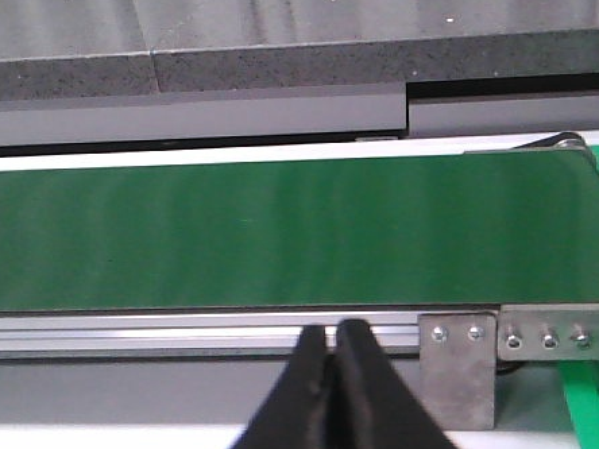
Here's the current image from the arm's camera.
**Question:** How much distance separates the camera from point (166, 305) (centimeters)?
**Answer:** I'd say 31.2 cm.

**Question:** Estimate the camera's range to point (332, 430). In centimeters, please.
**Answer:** Its depth is about 8.8 cm.

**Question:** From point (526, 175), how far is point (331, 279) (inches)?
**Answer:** They're about 5.7 in apart.

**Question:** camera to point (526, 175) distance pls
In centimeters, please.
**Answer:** I'd say 38.0 cm.

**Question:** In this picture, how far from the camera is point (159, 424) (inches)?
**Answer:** Close to 13.5 in.

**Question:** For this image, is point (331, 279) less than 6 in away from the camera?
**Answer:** no

